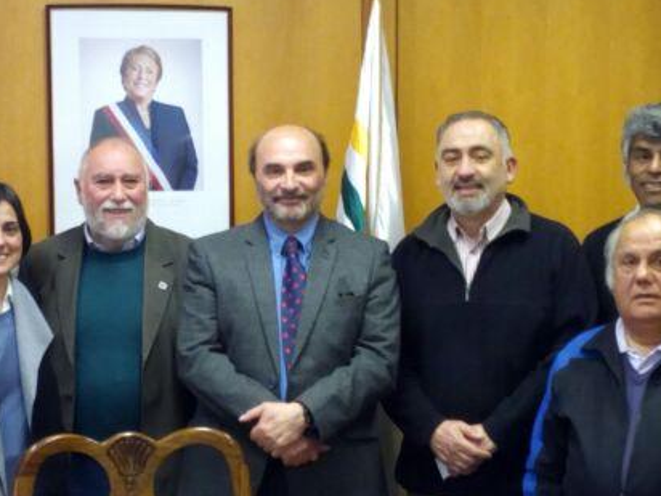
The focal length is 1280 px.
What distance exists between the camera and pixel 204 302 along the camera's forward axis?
2.91 m

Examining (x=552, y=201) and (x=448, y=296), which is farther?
(x=552, y=201)

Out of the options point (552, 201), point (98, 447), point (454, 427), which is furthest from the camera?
point (552, 201)

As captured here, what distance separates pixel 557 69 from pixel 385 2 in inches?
23.0

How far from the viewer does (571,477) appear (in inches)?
97.0

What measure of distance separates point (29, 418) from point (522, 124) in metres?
1.87

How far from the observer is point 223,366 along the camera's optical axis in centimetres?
284

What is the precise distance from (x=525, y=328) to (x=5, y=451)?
119 centimetres

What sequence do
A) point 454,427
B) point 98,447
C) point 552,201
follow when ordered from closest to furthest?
point 98,447
point 454,427
point 552,201

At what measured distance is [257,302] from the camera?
2.90 meters

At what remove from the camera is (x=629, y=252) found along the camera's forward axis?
8.10 ft

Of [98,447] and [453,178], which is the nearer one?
[98,447]

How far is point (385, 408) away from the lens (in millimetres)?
2968

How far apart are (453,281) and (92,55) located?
1341 mm

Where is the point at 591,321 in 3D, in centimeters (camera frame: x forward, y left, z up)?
(294, -59, -17)

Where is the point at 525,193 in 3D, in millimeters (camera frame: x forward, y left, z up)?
(3977, -601, 169)

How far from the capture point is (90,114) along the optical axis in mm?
3645

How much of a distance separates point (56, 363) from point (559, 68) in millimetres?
1915

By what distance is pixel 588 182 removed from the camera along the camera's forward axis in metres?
4.02

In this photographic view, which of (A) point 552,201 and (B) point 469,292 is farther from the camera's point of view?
(A) point 552,201

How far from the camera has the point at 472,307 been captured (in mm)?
2922

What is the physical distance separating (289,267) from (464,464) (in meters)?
0.60

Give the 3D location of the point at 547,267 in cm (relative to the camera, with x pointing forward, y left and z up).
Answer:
(293, -49, -4)
